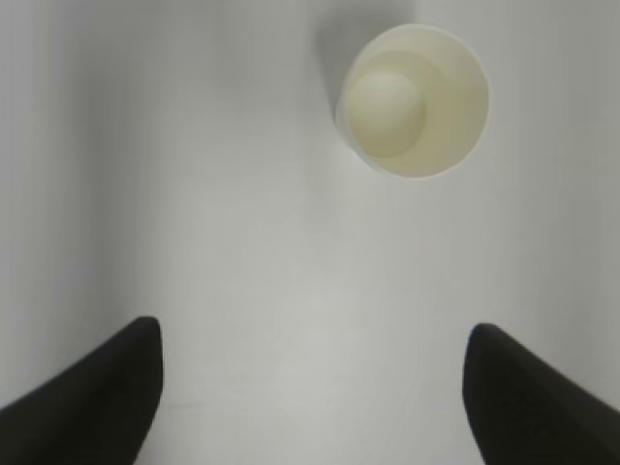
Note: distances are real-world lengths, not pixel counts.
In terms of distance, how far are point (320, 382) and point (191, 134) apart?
0.626 feet

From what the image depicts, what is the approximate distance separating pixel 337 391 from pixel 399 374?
4.6cm

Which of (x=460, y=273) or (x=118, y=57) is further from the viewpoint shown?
(x=460, y=273)

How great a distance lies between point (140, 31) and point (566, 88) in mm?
284

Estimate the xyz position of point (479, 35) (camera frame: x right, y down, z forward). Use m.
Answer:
(0.112, -0.121, 0.320)

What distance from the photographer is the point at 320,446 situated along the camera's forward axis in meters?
0.340

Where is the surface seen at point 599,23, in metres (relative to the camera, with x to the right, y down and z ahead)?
(0.197, -0.131, 0.327)

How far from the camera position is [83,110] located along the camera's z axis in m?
0.301

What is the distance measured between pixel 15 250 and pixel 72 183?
0.184ft

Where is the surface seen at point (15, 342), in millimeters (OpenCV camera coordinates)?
(-191, 82, 312)

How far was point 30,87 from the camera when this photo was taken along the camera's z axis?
29.7 centimetres

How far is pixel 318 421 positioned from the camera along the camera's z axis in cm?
33.8

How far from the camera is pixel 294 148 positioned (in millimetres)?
316

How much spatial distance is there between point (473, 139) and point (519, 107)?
0.090 meters

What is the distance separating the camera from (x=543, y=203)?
337 millimetres

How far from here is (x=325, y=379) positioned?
0.335 metres

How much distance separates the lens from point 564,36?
0.325 m

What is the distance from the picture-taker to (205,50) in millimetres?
304

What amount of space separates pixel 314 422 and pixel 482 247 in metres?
0.171

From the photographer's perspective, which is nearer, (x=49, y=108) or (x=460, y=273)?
(x=49, y=108)
